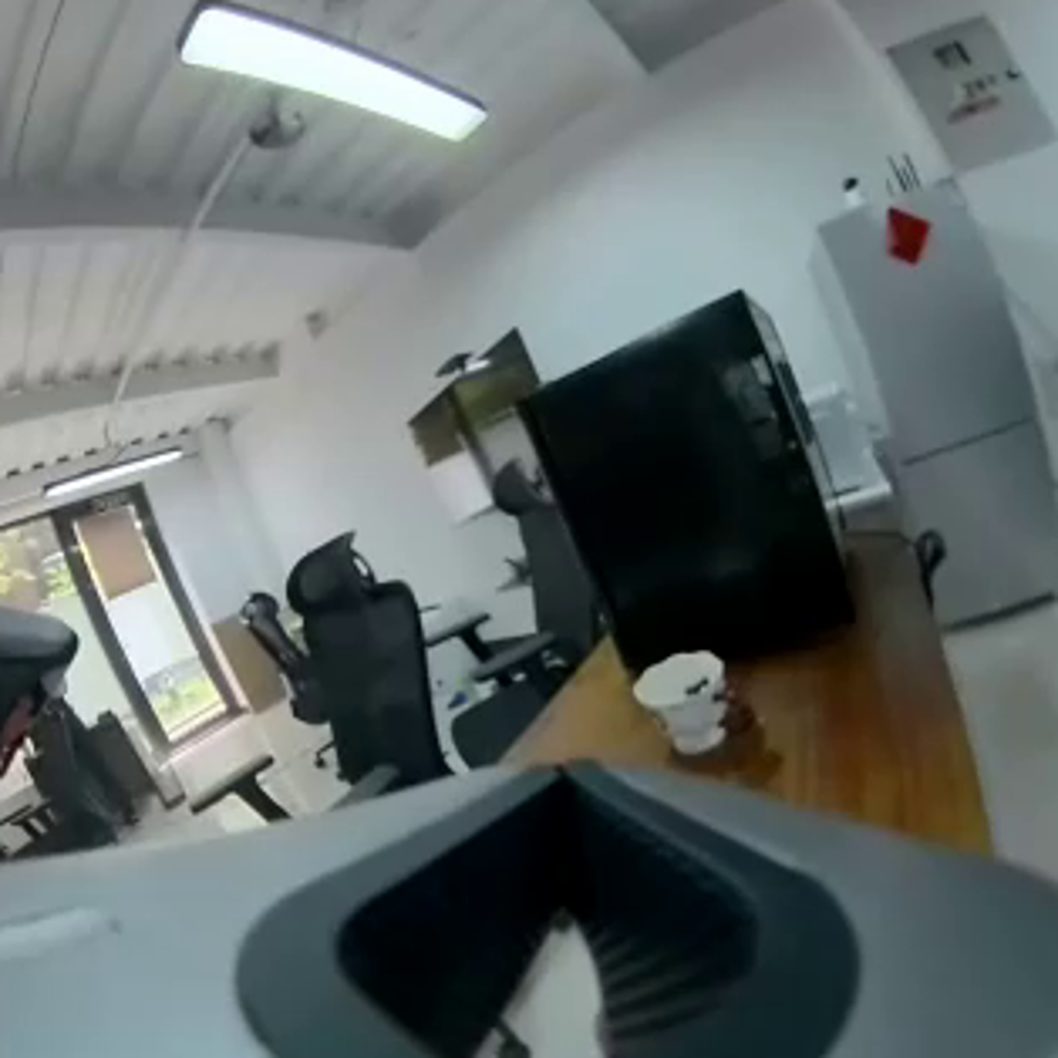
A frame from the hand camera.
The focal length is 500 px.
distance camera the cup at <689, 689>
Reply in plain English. Estimated at 0.548 metres.
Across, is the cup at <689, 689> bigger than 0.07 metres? yep
